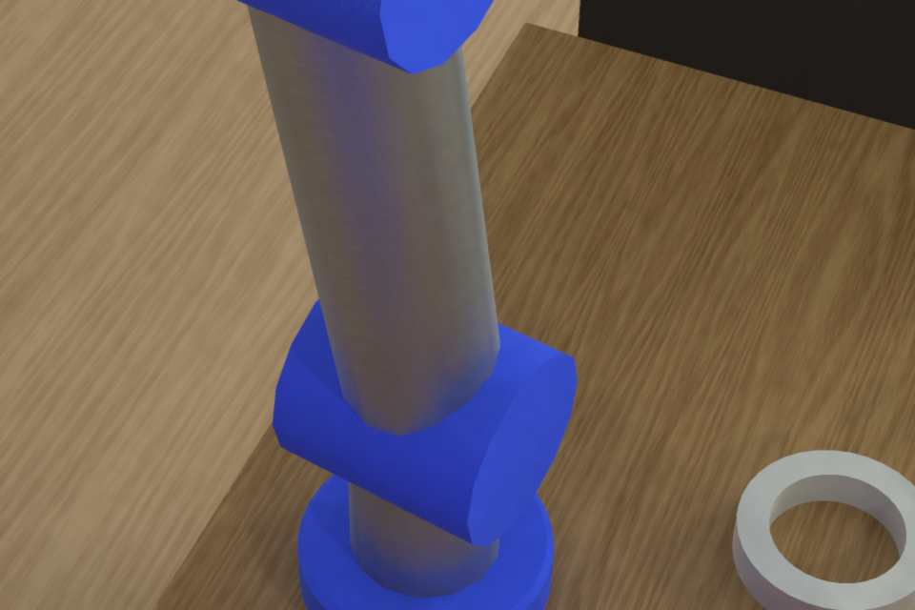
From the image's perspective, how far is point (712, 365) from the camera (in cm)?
131.7

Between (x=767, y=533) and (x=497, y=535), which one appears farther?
(x=767, y=533)

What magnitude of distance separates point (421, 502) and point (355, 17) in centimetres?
36.2

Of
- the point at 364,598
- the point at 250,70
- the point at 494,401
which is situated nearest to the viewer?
the point at 494,401

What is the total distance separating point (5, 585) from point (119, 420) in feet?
0.771

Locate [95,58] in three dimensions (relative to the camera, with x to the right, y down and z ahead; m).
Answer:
(-0.454, -0.309, 2.724)

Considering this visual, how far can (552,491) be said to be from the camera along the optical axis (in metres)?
1.248

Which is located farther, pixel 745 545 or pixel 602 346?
pixel 602 346

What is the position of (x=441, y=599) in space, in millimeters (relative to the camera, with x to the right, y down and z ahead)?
(-8, 157, 1152)

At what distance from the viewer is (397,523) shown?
1.111 m

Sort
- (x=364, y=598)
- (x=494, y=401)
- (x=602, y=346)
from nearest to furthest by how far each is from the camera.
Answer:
(x=494, y=401), (x=364, y=598), (x=602, y=346)

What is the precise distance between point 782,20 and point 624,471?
51.7 cm

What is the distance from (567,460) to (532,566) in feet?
0.364

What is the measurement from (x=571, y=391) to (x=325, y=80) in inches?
12.82

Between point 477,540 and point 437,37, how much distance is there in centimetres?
35.2

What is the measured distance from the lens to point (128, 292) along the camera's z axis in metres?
2.446

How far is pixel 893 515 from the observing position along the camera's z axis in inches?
48.02

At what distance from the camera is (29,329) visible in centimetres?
240.5

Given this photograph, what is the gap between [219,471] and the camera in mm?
2270

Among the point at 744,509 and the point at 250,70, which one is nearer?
the point at 744,509

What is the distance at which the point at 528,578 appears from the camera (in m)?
1.163

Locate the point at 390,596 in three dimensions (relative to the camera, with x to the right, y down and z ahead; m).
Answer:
(-0.036, 0.155, 1.153)

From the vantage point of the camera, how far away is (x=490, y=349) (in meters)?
1.030
